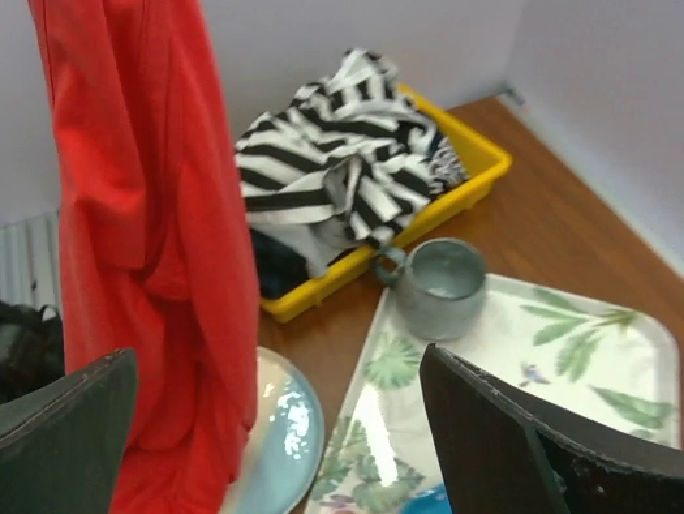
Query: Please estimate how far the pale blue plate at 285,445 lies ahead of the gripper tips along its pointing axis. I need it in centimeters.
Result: 13.6 centimeters.
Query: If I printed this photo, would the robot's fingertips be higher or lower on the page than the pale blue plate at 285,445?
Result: Higher.
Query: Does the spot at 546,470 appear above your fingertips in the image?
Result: No.
